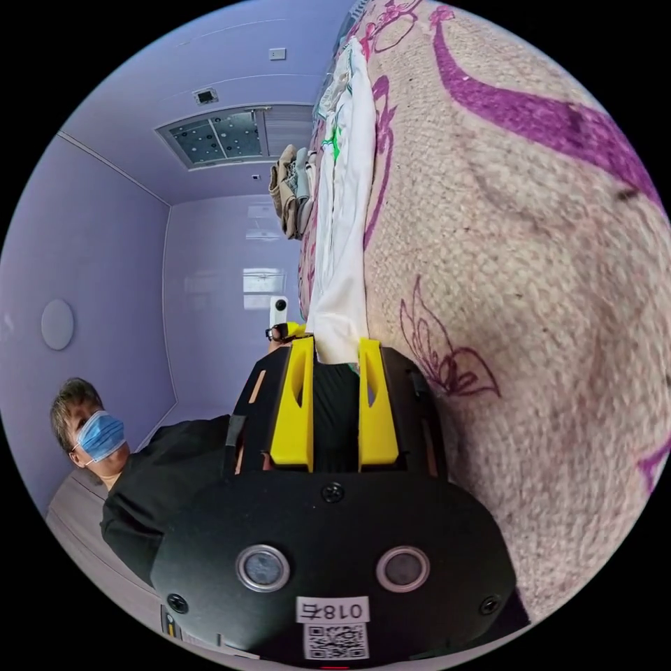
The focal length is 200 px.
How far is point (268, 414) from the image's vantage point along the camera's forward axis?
0.234 feet

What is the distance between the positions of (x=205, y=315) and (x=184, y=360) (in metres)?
0.80

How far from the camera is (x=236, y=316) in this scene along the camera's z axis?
8.303 ft

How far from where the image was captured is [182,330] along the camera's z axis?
7.827 feet

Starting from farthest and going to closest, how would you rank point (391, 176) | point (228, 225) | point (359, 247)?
point (228, 225)
point (359, 247)
point (391, 176)

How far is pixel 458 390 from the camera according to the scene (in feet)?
0.22

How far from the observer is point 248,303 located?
8.289 feet

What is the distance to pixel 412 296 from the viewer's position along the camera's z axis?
0.09 m

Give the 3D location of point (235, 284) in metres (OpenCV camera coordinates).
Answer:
(-1.398, -0.791, 2.424)

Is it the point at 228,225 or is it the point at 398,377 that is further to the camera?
the point at 228,225

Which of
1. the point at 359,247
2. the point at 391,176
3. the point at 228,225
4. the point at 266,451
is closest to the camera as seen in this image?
the point at 266,451

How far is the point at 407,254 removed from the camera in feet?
0.27

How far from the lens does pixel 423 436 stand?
0.06 m

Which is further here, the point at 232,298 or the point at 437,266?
the point at 232,298

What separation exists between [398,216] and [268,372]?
0.10 metres

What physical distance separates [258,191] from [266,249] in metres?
0.83

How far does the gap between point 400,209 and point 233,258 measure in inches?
113.34

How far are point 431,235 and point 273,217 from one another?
9.497 ft

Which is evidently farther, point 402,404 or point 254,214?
point 254,214

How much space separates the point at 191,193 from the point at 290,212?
2545 millimetres

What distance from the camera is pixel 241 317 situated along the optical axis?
254.7cm

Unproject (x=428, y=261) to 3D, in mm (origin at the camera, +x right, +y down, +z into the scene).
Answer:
(36, -32, 70)

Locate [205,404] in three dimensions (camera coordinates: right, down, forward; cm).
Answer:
(-214.2, 99.6, 268.7)
